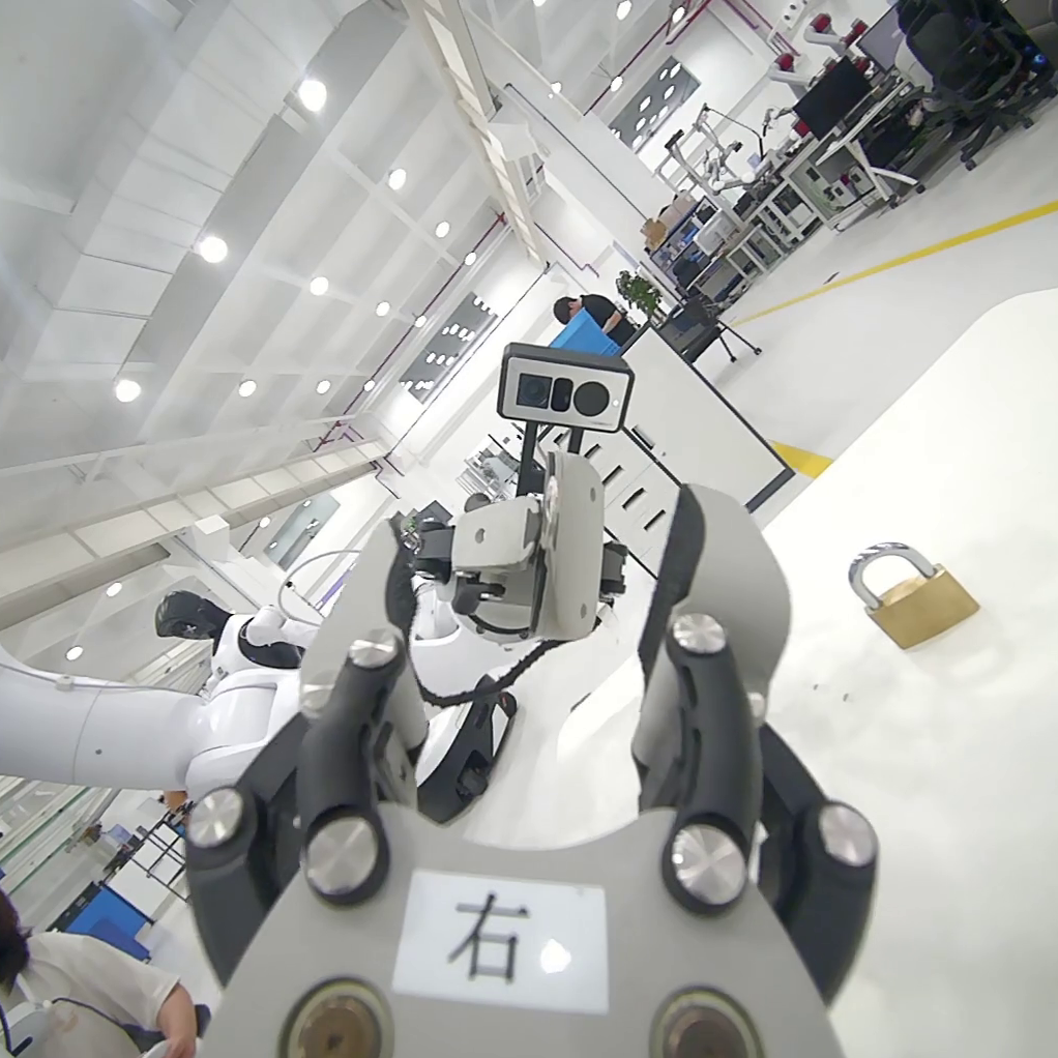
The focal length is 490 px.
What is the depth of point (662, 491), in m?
2.158
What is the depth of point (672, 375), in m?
2.018
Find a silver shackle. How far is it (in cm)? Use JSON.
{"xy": [911, 556], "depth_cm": 24.8}
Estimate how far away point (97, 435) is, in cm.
377.4
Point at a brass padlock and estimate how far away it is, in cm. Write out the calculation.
Position in the image: (926, 605)
Endpoints: (876, 624), (935, 565)
Span in pixels = sqrt((935 - 876)^2 + (624 - 565)^2) = 83 px
Real span: about 4.2 cm
Depth = focal length * real span / span in pixels = 490 * 4.2 / 83 = 24.8 cm
